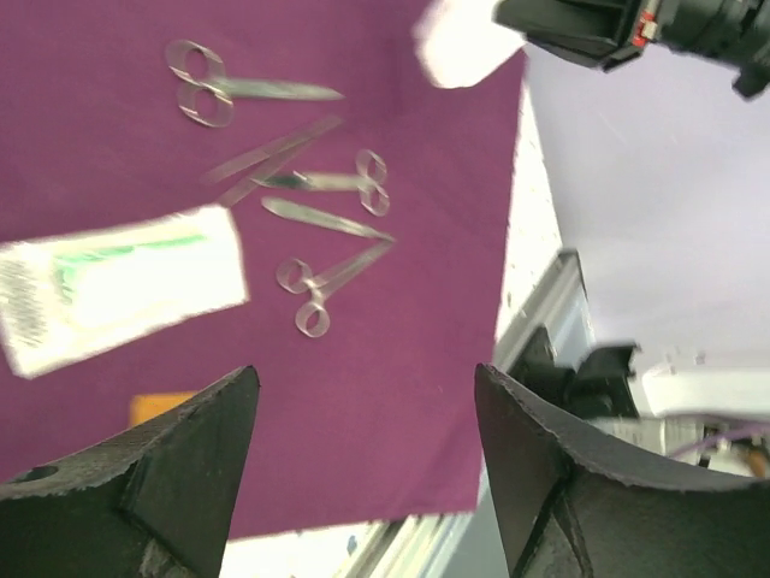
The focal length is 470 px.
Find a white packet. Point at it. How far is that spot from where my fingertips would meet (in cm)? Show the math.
Where the fingertips would meet: at (366, 370), depth ≈ 14.8 cm
White packet: at (81, 294), depth ≈ 23.2 cm
Forward = object depth - fingertip depth = 23.2 - 14.8 = 8.4 cm
Right of the fingertips ≈ -14.7 cm
Down from the fingertips ≈ -2.4 cm
Distance = √(forward² + right² + down²) = √(8.4² + (-14.7)² + (-2.4)²) = 17.1 cm
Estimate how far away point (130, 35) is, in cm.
25.3
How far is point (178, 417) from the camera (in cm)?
9.9
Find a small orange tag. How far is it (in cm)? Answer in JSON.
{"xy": [148, 406], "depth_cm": 25.7}
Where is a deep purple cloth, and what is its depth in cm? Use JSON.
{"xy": [367, 436], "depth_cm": 39.4}
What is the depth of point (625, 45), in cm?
29.8
